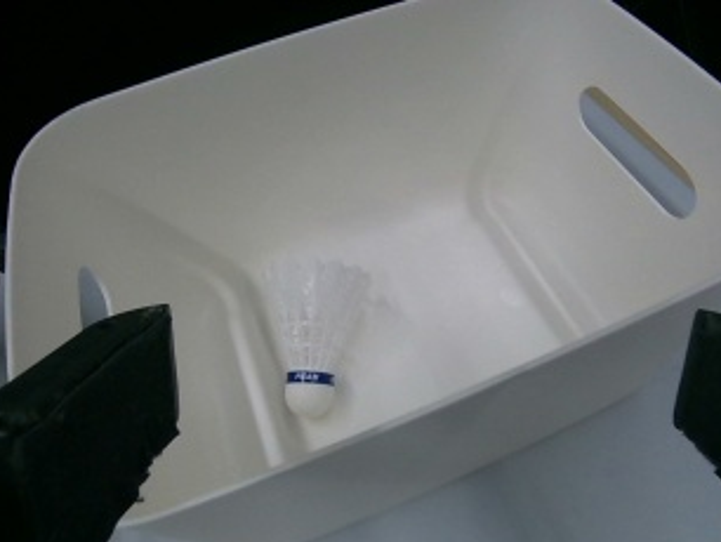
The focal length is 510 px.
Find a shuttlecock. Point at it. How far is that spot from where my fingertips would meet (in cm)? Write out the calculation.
Where the fingertips would meet: at (414, 312), depth ≈ 11.2 cm
Shuttlecock: at (312, 328), depth ≈ 27.0 cm
Ahead = object depth − fingertip depth = 27.0 − 11.2 = 15.8 cm
Right of the fingertips ≈ -4.1 cm
Down from the fingertips ≈ 1.8 cm
Total distance = √(ahead² + right² + down²) = √(15.8² + (-4.1)² + 1.8²) = 16.4 cm
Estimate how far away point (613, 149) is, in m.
0.374
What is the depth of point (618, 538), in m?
0.242
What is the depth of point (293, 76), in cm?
24.8
